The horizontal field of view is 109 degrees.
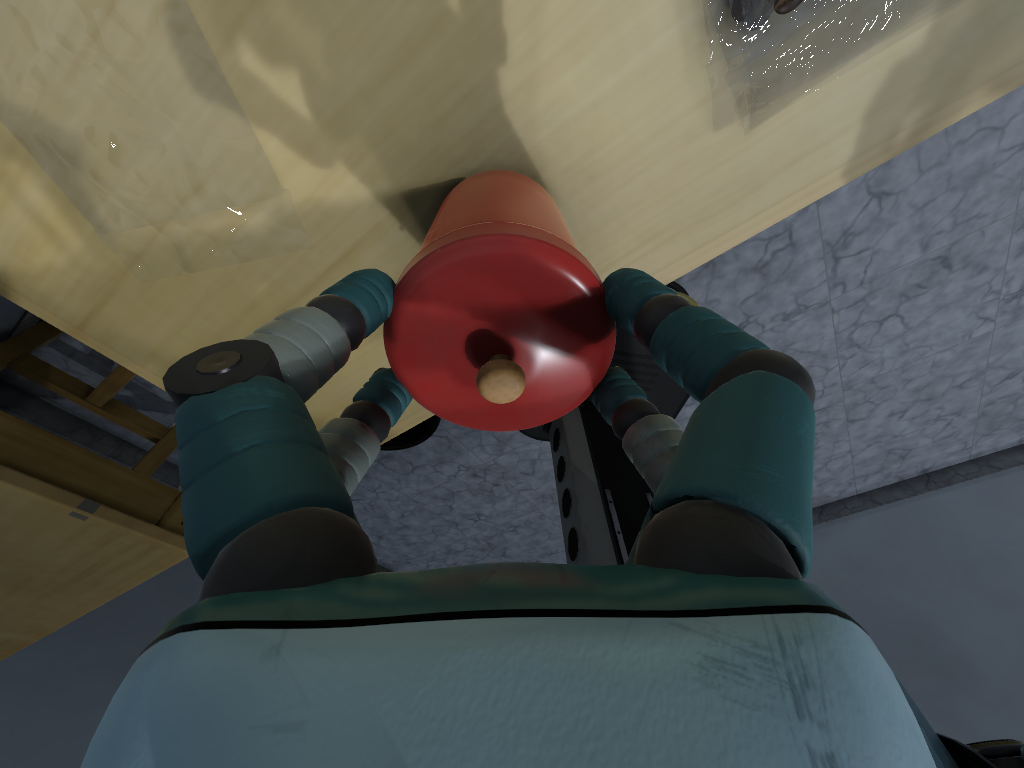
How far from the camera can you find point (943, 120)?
18.0 cm

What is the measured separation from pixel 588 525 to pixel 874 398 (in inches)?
50.83

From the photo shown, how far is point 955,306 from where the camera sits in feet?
3.420

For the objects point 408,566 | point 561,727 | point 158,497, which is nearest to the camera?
point 561,727

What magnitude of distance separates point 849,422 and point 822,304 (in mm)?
594

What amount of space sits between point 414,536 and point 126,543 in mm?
1458

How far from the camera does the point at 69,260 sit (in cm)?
21.1

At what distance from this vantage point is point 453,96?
0.169 meters

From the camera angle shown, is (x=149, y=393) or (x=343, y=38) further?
(x=149, y=393)

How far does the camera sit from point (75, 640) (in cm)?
101.5

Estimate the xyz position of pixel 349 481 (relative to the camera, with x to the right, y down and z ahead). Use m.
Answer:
(-0.045, 0.027, 0.102)

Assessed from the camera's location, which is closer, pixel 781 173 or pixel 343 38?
pixel 343 38

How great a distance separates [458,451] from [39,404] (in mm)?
1324

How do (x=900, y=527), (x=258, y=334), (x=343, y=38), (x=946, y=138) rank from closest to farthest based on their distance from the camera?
(x=258, y=334) < (x=343, y=38) < (x=946, y=138) < (x=900, y=527)

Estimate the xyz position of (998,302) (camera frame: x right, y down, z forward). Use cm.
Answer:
(137.7, -23.1, 103.8)

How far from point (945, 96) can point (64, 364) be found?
178.6 centimetres

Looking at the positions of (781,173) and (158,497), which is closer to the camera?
(781,173)

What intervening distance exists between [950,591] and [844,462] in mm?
507

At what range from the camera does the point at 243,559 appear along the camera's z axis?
41mm

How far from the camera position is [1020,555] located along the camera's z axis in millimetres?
1271

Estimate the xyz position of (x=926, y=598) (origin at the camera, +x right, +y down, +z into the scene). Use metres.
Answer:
(1.501, 0.777, 1.329)

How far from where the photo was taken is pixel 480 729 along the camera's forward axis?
2.6cm

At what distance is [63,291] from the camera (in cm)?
22.3
